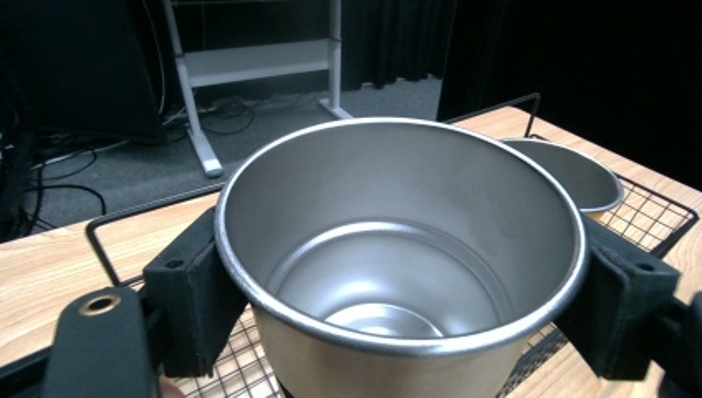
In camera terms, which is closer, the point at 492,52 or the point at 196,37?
the point at 492,52

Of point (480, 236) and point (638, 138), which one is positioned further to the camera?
point (638, 138)

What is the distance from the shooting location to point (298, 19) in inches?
73.97

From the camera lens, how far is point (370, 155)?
0.339ft

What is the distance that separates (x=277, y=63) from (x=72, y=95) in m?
0.82

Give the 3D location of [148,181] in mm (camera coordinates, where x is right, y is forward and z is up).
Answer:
(-806, 1420, 71)

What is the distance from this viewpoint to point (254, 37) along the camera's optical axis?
1.80 metres

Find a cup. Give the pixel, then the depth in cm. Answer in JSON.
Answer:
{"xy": [398, 266], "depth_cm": 13.1}

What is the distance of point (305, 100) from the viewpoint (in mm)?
2070

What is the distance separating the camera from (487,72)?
1.34 meters

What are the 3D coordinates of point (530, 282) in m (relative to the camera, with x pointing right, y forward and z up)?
(0.042, 0.083, -0.019)

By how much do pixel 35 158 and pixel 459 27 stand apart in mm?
1795

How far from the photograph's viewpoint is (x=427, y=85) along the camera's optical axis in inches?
93.97

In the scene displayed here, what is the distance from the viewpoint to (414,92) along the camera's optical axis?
2.29 meters

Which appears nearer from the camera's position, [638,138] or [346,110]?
[638,138]

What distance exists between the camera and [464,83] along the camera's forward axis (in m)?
1.45

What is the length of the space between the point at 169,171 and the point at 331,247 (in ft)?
5.09

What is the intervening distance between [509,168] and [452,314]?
56mm
